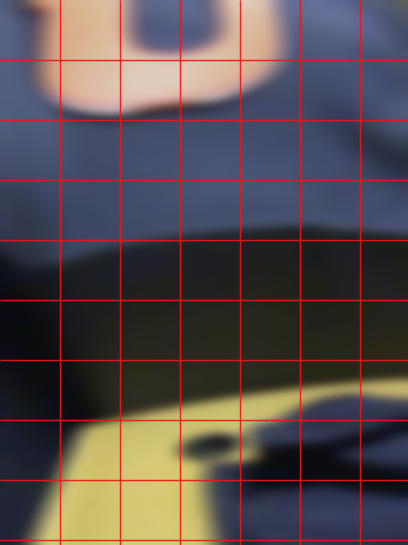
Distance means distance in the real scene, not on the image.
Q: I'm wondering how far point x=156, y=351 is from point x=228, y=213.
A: approximately 15.5 centimeters
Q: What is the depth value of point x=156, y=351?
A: approximately 43.7 centimeters
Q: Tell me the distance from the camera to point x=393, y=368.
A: approximately 47.2 centimeters
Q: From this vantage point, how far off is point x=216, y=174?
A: approximately 42.8 centimeters
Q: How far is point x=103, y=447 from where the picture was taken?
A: approximately 37.6 centimeters
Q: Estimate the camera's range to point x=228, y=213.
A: approximately 42.7 centimeters
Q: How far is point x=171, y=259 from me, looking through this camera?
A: approximately 42.4 centimeters
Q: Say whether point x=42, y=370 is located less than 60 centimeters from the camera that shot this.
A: yes
